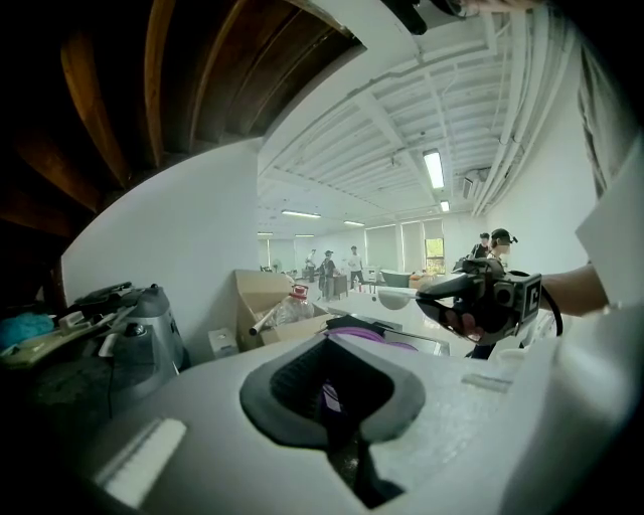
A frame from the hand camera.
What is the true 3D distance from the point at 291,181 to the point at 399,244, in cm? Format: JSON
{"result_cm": 348}
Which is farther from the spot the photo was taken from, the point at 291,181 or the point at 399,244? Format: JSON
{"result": "point at 399,244"}
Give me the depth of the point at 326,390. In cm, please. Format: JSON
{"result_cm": 25}
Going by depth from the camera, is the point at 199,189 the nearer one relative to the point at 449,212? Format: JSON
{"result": true}
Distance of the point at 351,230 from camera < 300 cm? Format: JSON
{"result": false}
